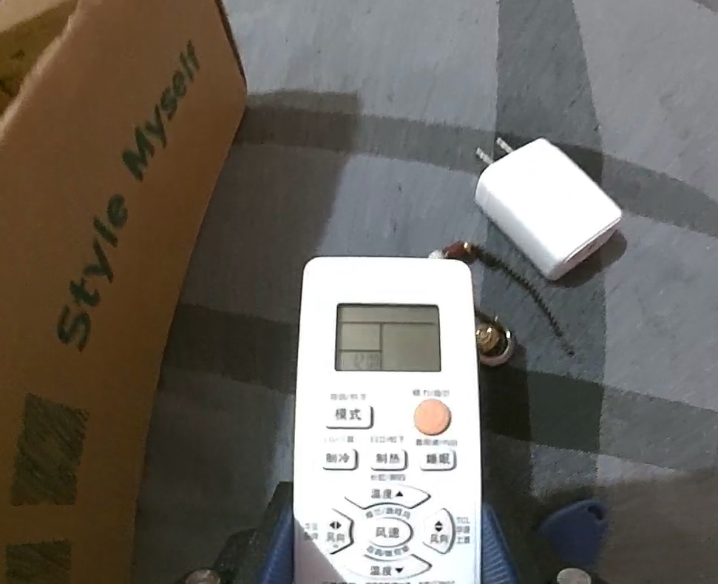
closest to lens, the surface at 29,380 or the surface at 534,378: surface at 29,380
lens-to-surface at 280,415 distance (centimeters): 16.4
viewer distance to the surface at 178,36 (centimeters): 14.9
range to the surface at 433,523 (centimeters): 9.5
distance from camera to the surface at 597,462 (centimeters): 14.5
distance the surface at 433,523 to the surface at 458,91 (centimeters): 20.7
